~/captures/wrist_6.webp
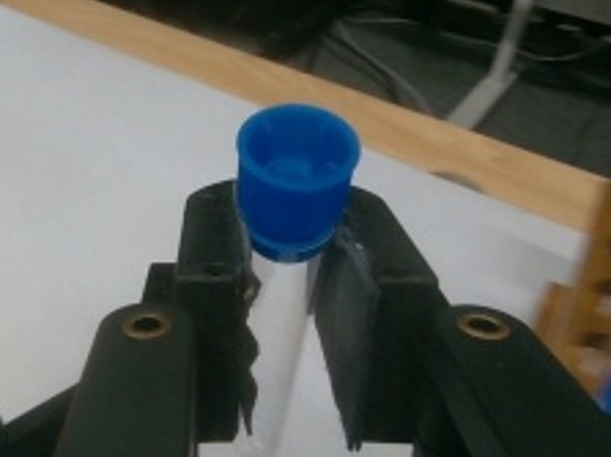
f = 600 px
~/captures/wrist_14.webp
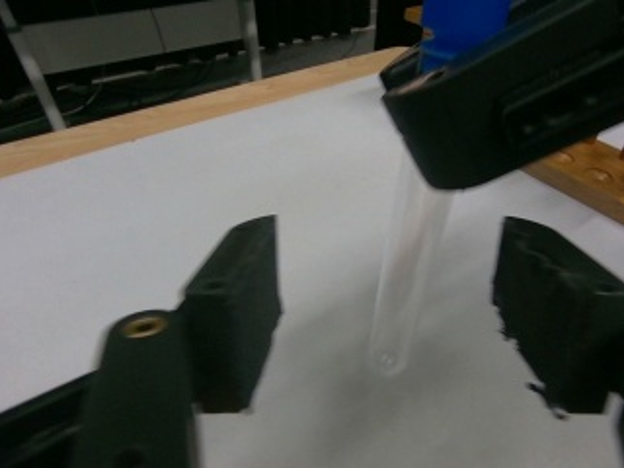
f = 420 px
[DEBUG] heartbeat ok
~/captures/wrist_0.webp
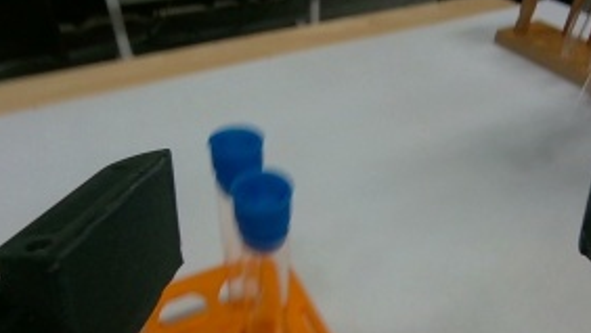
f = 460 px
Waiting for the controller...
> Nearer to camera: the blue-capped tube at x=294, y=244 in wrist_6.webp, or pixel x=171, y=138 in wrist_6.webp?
the blue-capped tube at x=294, y=244 in wrist_6.webp
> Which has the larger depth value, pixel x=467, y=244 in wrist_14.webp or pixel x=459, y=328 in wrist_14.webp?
pixel x=467, y=244 in wrist_14.webp
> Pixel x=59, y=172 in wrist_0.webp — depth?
313mm
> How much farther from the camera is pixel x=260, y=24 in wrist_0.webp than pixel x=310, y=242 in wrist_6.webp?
1988mm
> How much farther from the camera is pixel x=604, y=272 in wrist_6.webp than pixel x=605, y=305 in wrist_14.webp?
181mm
